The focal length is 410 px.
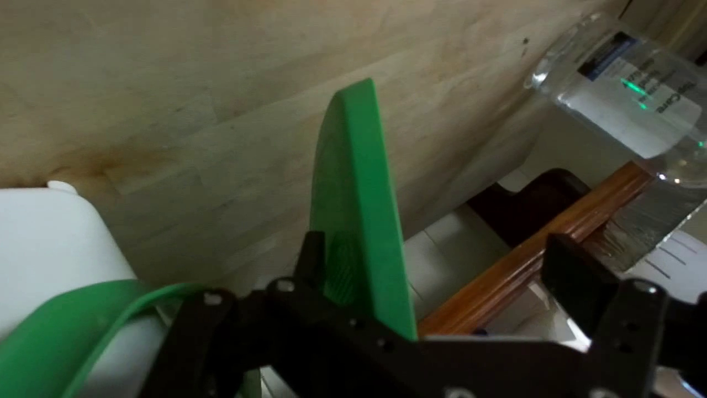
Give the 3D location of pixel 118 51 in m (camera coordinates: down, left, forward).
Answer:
(-0.059, 0.095, 0.162)

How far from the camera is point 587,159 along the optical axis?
59.7 centimetres

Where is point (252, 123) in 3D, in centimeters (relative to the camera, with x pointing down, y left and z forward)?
(-4.5, 6.1, 23.5)

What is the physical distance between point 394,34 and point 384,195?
0.164 meters

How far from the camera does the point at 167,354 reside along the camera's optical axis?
8.8cm

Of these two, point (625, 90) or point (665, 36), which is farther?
point (665, 36)

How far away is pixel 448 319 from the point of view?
1.295 ft

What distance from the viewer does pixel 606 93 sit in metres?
0.395

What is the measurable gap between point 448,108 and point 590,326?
0.276 metres

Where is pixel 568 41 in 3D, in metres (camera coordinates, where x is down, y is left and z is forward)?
(-0.160, -0.212, 0.407)

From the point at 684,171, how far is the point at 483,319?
0.234 m

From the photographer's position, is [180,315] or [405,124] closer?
[180,315]

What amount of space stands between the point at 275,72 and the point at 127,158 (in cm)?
8.7

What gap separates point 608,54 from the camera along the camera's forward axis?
0.385 metres

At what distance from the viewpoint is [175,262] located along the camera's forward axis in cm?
28.6

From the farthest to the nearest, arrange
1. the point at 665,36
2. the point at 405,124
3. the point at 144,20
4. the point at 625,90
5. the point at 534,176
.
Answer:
the point at 665,36 > the point at 534,176 > the point at 625,90 > the point at 405,124 > the point at 144,20

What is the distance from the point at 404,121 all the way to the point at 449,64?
0.057 metres

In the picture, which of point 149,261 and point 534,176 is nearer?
point 149,261

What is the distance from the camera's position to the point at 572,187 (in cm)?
53.6

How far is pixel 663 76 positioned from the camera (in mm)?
365

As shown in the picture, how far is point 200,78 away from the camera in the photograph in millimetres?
193

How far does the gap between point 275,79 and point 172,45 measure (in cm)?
6.0

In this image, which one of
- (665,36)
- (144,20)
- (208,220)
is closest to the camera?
(144,20)
